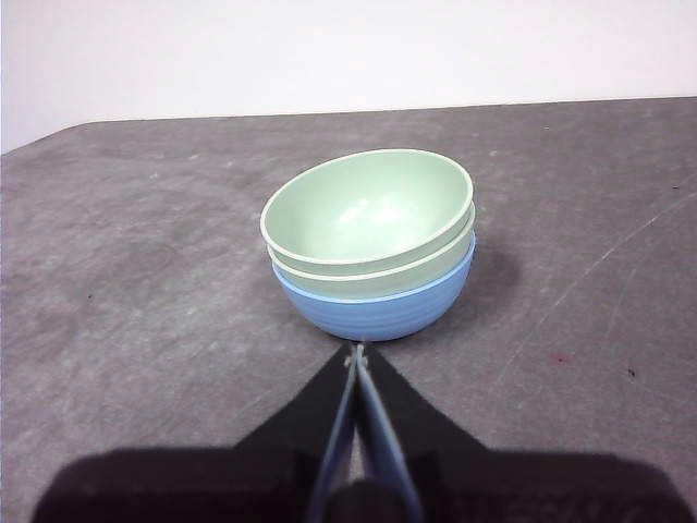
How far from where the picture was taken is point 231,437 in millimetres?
276

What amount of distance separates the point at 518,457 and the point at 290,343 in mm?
290

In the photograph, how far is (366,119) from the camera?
0.755 meters

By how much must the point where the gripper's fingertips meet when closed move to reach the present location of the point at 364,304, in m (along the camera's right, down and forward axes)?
(0.004, -0.001, 0.140)

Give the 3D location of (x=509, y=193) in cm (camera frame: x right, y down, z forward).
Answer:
(14.9, -6.5, 48.2)

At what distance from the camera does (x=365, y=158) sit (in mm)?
366

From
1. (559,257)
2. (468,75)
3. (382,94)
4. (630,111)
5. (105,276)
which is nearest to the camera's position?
(559,257)

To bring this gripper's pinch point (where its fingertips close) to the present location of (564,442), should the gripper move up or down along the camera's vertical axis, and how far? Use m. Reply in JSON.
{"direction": "down", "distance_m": 0.065}

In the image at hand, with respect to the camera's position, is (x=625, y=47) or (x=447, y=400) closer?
(x=447, y=400)

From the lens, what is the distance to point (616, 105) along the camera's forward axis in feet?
2.123

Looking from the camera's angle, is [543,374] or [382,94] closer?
[543,374]

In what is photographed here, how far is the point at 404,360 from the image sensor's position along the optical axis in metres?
0.309

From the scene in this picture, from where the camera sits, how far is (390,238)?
1.242 feet

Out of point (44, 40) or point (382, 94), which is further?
point (44, 40)

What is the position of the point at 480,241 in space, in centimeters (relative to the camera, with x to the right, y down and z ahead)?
(10.5, -1.6, 41.6)

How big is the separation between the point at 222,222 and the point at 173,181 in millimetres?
169

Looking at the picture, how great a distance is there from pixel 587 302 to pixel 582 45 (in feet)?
1.504

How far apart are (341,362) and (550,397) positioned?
19.7 centimetres

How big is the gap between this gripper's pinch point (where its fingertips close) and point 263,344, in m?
0.221

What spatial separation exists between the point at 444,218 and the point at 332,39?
1.708ft

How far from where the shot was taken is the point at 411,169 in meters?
0.358

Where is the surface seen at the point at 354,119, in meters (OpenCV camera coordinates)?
(-0.004, -0.219, 0.765)

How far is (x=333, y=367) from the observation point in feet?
0.366

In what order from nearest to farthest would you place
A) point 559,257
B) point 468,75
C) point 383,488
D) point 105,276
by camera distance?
point 383,488 → point 559,257 → point 105,276 → point 468,75

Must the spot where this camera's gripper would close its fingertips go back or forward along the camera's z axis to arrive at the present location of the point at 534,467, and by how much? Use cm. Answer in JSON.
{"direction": "back", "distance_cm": 7.8}

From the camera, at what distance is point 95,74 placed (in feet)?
3.003

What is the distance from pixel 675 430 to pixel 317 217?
252 millimetres
